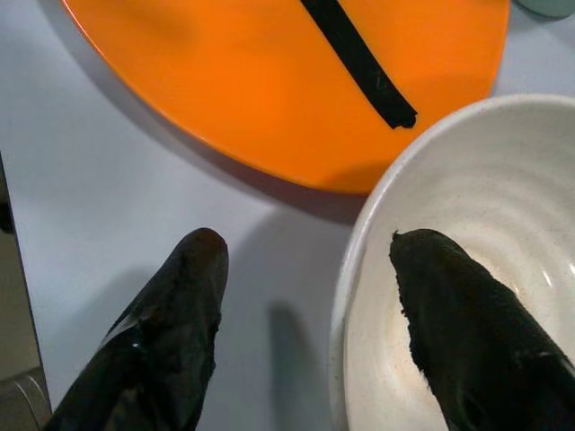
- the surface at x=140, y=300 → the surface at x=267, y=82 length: 11.0 cm
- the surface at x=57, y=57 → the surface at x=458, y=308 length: 15.9 cm
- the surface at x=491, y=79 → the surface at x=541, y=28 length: 6.8 cm
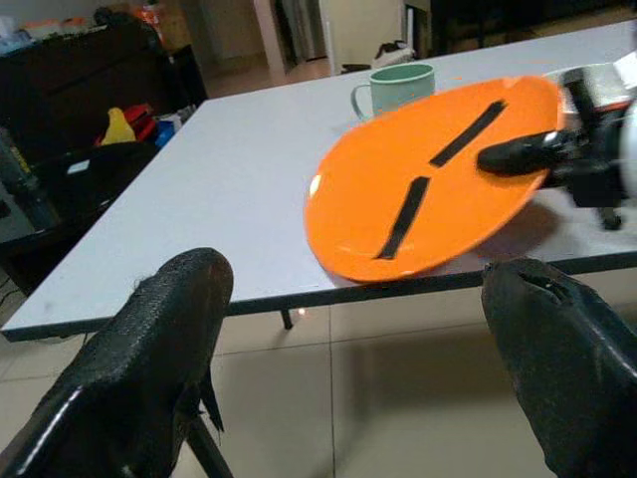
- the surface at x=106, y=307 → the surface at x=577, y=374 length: 37.8 cm
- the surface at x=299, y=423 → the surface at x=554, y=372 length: 96.0 cm
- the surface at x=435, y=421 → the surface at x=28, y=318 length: 80.4 cm
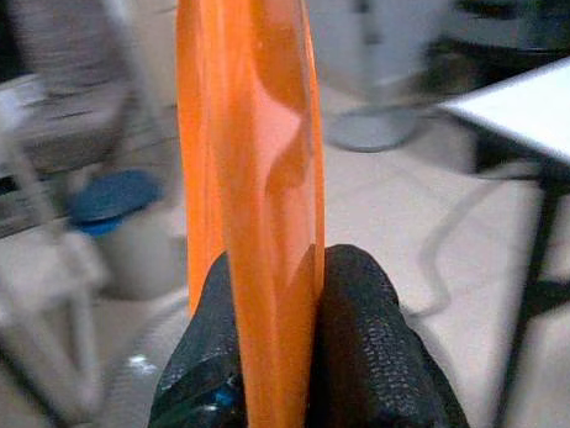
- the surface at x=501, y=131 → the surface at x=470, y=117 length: 3.9 cm
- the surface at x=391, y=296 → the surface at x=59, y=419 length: 91.5 cm
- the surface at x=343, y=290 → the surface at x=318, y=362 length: 1.1 cm
